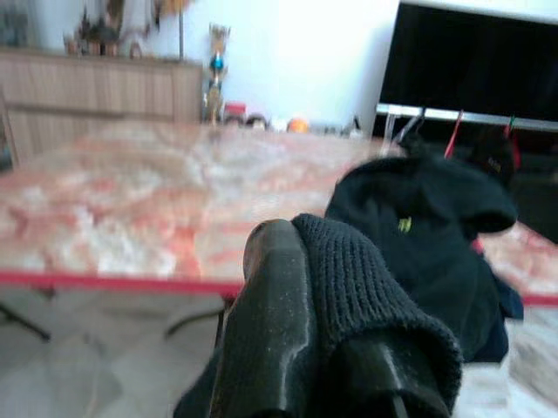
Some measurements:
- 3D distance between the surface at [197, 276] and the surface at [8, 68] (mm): 1138
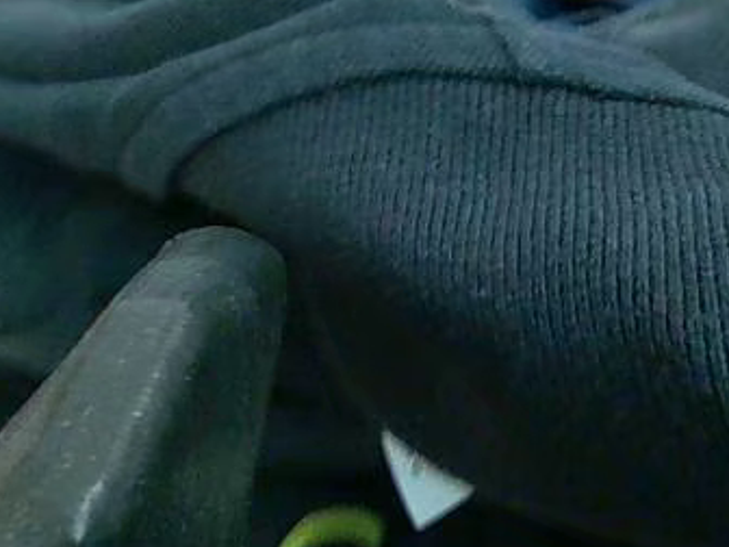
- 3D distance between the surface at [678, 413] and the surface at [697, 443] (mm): 3
